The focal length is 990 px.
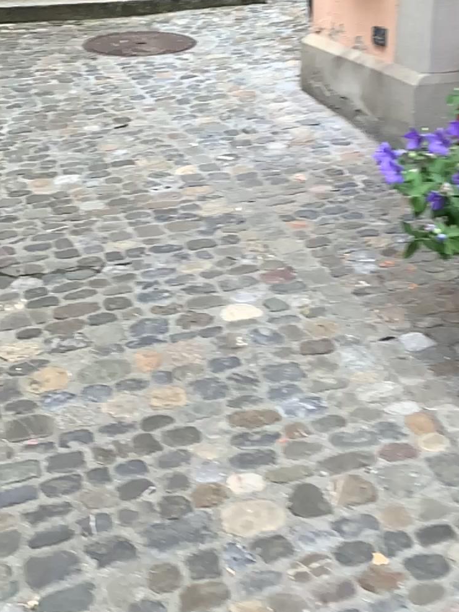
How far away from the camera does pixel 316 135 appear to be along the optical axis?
14.2ft

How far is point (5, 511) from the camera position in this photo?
2.24 meters

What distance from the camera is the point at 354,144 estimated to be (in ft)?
13.9

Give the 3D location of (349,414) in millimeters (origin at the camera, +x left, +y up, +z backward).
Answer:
(-301, -268, -2556)

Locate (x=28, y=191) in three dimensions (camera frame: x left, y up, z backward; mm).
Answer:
(780, 445, -3793)

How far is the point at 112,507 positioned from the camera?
226 cm

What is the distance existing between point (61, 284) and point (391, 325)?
3.40ft

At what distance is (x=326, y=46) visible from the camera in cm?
460

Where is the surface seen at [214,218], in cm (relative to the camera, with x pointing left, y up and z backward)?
(5, 31, -356)

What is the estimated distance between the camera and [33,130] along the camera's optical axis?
4.41m

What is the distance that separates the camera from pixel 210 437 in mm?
2477

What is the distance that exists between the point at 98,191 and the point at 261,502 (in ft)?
6.06

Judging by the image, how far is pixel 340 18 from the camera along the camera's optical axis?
445cm

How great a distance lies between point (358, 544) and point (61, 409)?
85 cm

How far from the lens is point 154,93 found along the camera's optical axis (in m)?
4.87
